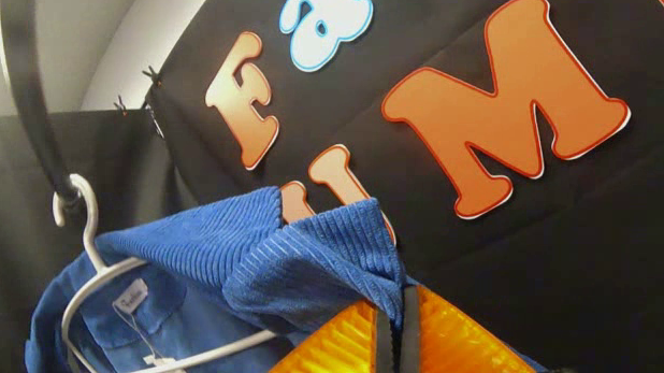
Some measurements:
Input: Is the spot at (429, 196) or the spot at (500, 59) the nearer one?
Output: spot at (500, 59)
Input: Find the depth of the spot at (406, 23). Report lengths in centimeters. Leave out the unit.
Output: 57.9
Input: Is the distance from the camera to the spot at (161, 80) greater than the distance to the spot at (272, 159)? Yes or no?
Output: Yes
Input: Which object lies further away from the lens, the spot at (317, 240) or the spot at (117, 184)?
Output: spot at (117, 184)
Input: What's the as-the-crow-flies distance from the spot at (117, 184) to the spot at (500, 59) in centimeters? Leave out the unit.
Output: 113.2
